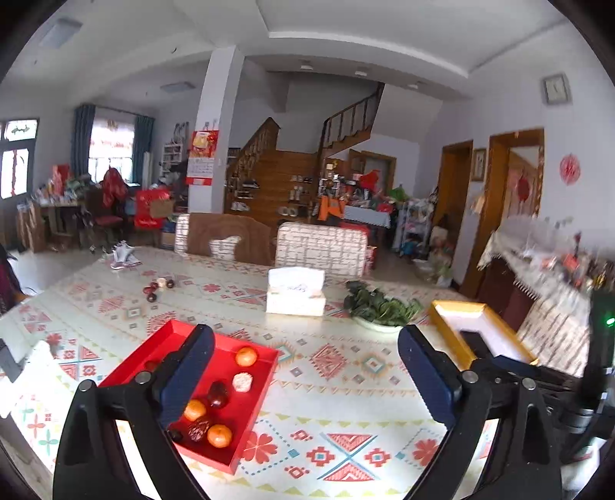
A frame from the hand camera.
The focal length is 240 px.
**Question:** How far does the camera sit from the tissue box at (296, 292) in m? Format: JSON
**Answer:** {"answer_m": 0.56}

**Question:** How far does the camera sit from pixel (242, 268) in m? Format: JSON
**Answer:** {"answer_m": 0.81}

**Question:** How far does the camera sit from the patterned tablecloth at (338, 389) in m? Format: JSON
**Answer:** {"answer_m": 0.36}

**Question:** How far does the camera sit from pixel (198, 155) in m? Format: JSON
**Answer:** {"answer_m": 2.39}

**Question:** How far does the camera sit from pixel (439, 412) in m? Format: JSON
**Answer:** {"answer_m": 0.07}

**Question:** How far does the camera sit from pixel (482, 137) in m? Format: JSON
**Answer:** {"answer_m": 2.19}

